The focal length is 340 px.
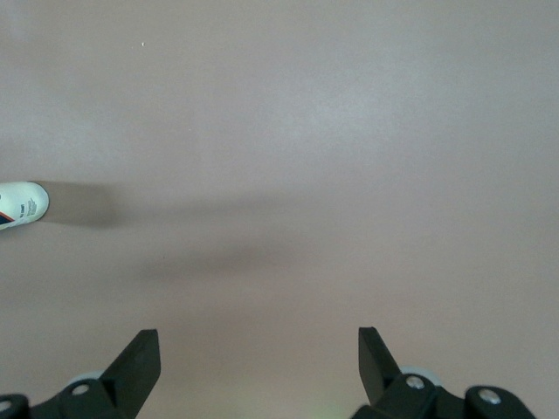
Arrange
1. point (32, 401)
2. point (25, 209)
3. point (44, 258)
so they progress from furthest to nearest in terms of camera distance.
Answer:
point (32, 401) > point (44, 258) > point (25, 209)

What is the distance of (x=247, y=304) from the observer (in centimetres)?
63.8

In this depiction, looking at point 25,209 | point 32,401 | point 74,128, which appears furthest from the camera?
point 32,401

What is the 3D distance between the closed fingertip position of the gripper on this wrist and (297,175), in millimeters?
448

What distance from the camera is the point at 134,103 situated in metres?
0.58

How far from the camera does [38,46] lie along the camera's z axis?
56.3cm

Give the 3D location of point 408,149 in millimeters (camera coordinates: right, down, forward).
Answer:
(219, -106, 583)

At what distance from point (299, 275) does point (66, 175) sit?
456mm

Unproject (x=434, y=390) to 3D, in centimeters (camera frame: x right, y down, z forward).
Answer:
(4.5, 5.3, 9.9)

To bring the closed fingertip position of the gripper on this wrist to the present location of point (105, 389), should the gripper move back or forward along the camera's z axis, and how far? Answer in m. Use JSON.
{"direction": "back", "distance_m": 0.057}

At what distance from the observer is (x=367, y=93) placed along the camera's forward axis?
0.57 m

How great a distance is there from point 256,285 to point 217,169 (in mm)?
224

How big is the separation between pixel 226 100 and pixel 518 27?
49.2cm

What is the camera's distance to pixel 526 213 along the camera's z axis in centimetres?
59.8

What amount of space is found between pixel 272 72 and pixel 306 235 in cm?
28.7

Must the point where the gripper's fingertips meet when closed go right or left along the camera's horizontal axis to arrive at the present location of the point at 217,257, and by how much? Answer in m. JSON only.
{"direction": "left", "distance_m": 0.108}

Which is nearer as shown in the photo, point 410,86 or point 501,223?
point 410,86

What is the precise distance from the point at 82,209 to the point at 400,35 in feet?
2.06

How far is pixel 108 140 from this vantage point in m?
0.59

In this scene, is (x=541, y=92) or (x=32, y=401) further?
(x=32, y=401)

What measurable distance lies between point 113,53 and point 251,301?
49.7cm

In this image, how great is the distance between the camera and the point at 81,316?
64.7 cm

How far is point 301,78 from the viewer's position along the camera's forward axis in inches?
22.24

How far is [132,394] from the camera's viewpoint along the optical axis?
0.404 feet

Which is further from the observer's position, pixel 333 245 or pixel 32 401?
pixel 32 401

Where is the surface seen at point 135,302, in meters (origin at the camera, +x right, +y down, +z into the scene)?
(-0.278, 0.175, 0.641)

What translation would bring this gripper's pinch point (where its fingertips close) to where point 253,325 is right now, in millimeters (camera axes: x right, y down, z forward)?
(-43, 159, 481)
